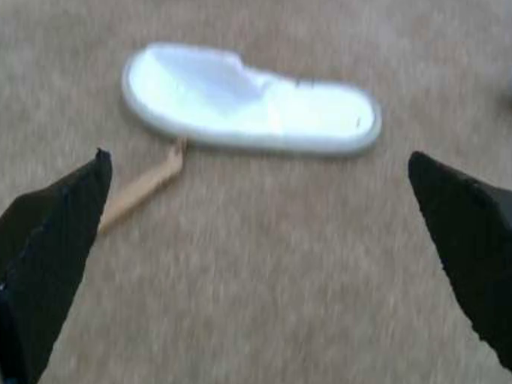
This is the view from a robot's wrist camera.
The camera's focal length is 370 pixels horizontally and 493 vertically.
Input: Let me know the length of the white slipper.
Output: 10.9 inches
Input: Where along the depth axis is the wooden stick at [120, 204], counting from the camera?
Output: 12.0 inches
